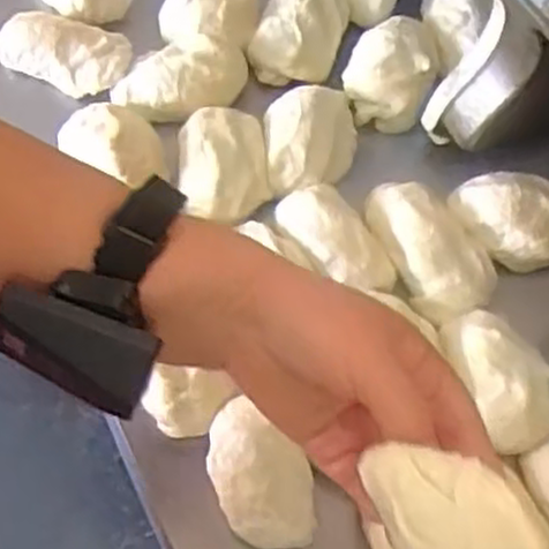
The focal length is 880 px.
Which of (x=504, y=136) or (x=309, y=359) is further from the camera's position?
(x=504, y=136)

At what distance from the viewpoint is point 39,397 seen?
4.266ft

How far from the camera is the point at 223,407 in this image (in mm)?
524

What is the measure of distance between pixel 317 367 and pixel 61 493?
3.252 feet

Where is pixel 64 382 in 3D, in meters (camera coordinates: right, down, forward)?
(-0.086, 0.044, 0.352)

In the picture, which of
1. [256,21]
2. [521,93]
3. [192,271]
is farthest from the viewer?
[256,21]

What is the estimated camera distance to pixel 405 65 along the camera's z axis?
636mm

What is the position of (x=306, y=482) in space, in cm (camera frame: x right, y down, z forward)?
(1.7, 11.5, 49.1)

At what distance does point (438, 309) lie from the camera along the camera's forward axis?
0.571 meters

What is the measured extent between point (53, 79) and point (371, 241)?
0.868 feet

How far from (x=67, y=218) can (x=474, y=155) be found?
0.346 meters

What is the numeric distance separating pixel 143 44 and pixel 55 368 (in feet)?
1.244

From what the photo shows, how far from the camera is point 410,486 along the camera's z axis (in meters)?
0.342

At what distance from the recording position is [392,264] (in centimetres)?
56.3

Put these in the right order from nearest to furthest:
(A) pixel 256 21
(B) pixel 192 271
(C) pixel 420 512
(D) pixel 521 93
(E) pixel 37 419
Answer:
(C) pixel 420 512
(B) pixel 192 271
(D) pixel 521 93
(A) pixel 256 21
(E) pixel 37 419

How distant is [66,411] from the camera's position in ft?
4.265

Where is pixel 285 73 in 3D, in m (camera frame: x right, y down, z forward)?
(0.007, -0.147, 0.642)

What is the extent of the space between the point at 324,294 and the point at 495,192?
0.820 feet

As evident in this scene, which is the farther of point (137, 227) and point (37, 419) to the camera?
point (37, 419)

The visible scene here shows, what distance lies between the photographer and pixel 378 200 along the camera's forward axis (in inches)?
23.05

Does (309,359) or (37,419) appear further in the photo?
(37,419)

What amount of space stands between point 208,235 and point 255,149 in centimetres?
21.8

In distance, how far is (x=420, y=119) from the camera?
2.083 feet
